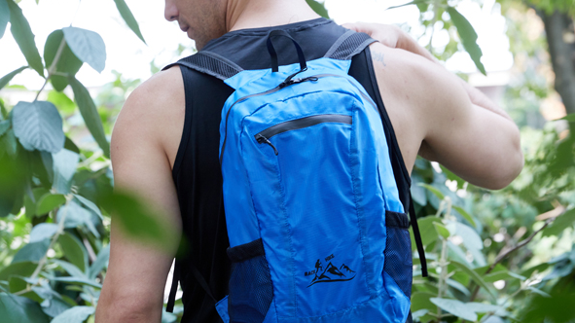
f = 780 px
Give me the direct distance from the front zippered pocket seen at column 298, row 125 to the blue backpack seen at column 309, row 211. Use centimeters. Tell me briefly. I get 10.9 cm.
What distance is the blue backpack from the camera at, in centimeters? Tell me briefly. Roughly 98.4 cm.
